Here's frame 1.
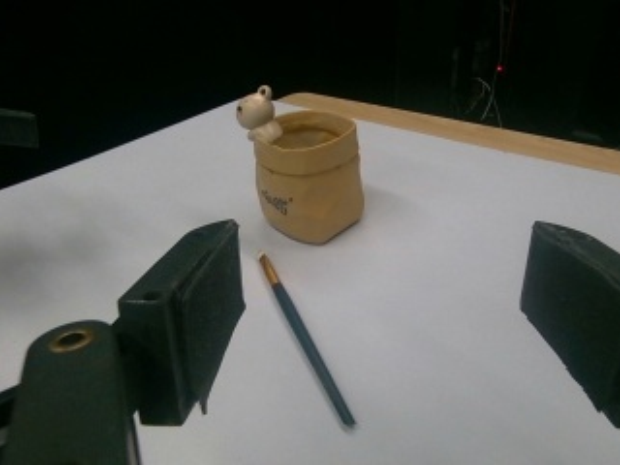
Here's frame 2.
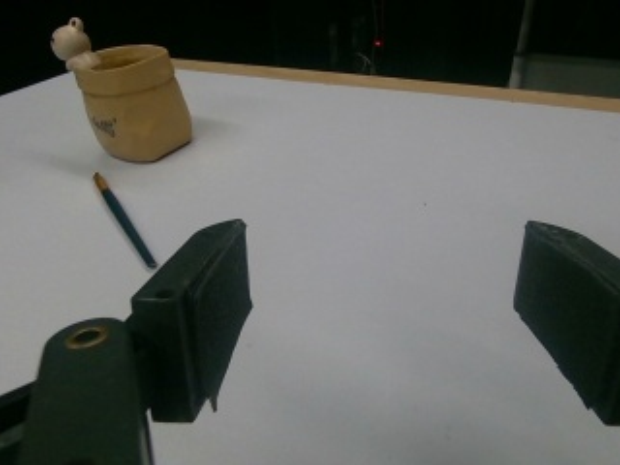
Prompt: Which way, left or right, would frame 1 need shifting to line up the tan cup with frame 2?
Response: left

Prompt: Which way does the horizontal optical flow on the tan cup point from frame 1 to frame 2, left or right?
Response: left

